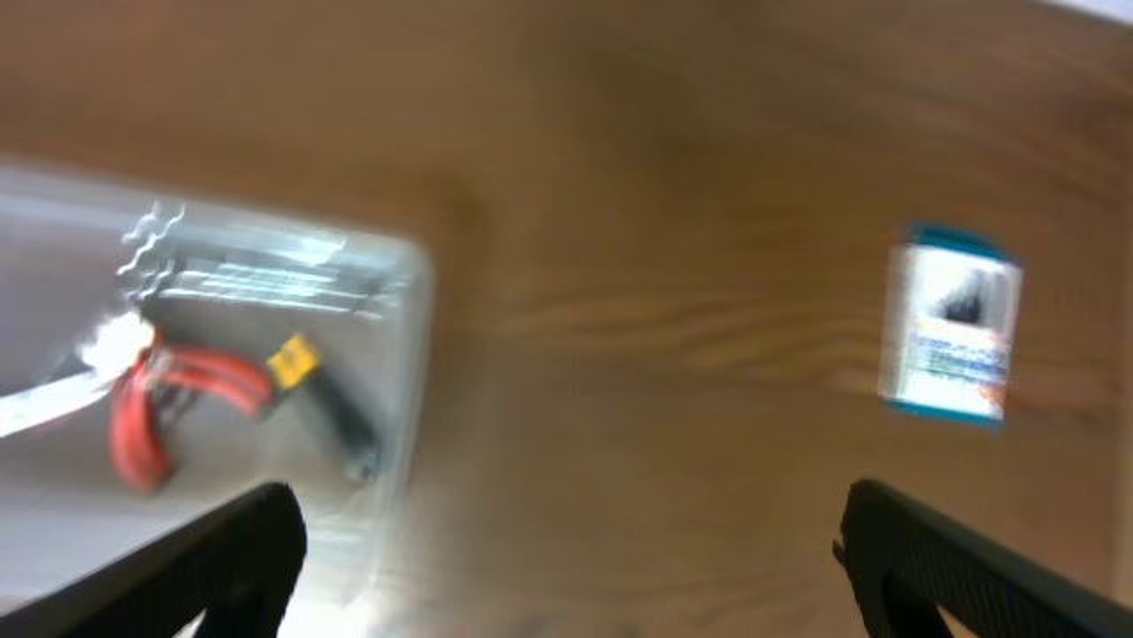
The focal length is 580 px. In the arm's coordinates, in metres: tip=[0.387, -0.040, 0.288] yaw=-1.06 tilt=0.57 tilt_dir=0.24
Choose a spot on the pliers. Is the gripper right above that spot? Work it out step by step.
Pliers: pixel (206, 371)
Where the gripper would land: (487, 418)
Error right in the picture: about -0.179 m
Error up in the picture: about 0.029 m
Picture right, in the arm's axes = (cos(yaw), sin(yaw)) = (cos(-1.06), sin(-1.06)) = (0.489, -0.872)
Picture up, in the arm's axes = (-sin(yaw), cos(yaw)) = (0.872, 0.489)
Move = error right * picture right + error up * picture up = -0.179 * (0.489, -0.872) + 0.029 * (0.872, 0.489) = (-0.062, 0.170) m
Target = tip + move = (0.387, -0.040) + (-0.062, 0.170) = (0.325, 0.130) m
Distance to move = sqrt((-0.062)^2 + 0.170^2) = 0.181 m
Lined up (within 0.02 m)? 0.181 >= 0.02, so no
